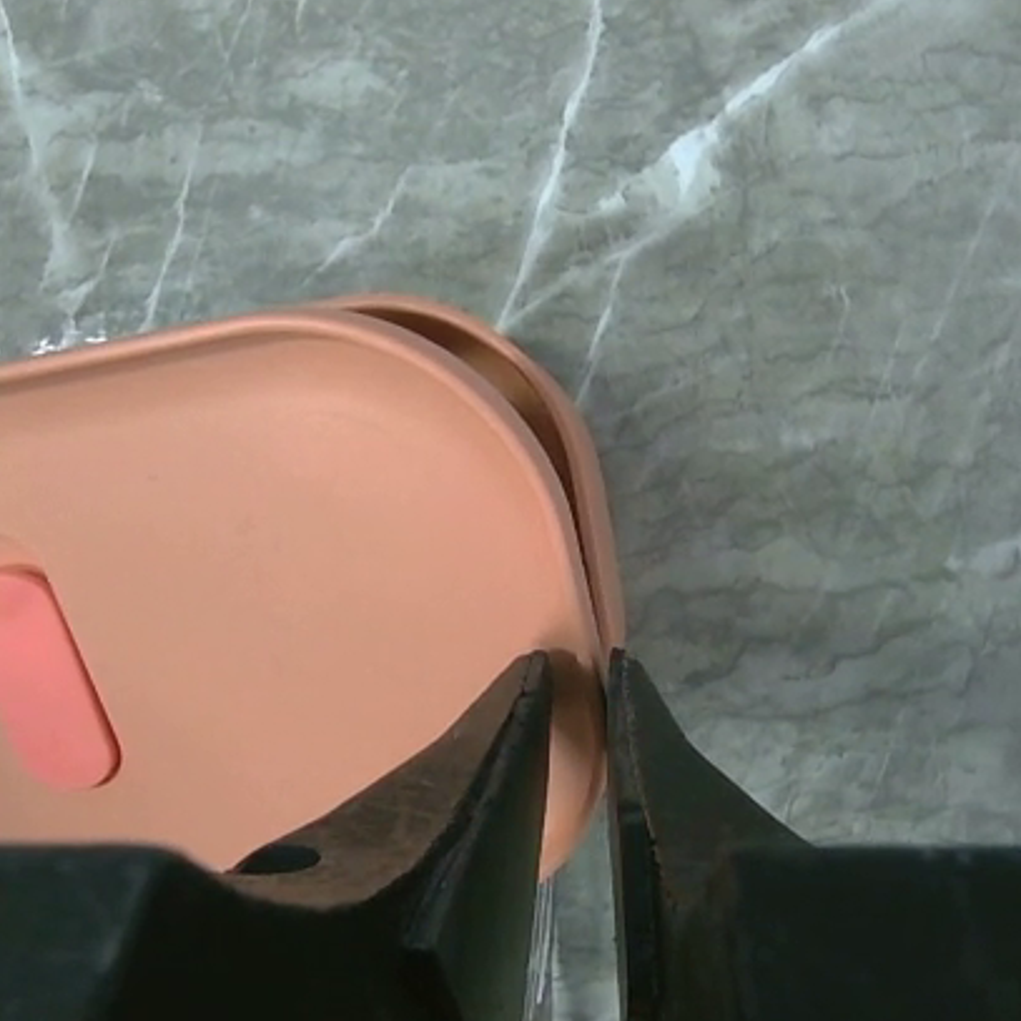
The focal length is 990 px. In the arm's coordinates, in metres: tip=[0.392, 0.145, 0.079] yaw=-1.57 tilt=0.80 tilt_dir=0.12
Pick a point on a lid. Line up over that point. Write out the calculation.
Lid: at (169, 585)
Spot straight below the gripper: (573, 678)
Gap right in the image ≈ -0.062 m
Gap up in the image ≈ 0.014 m
Image right, in the arm's axes = (cos(yaw), sin(yaw)) = (cos(-1.57), sin(-1.57)) = (0.001, -1.000)
Image up, in the arm's axes = (-sin(yaw), cos(yaw)) = (1.000, 0.001)
Move = gap right · image right + gap up · image up = -0.062 · (0.001, -1.000) + 0.014 · (1.000, 0.001) = (0.014, 0.062) m
New position = tip + move = (0.392, 0.145) + (0.014, 0.062) = (0.406, 0.207) m
Length of the move = √(0.014² + 0.062²) = 0.064 m
Already lined up (within 0.02 m)? 0.064 ≥ 0.02, so no
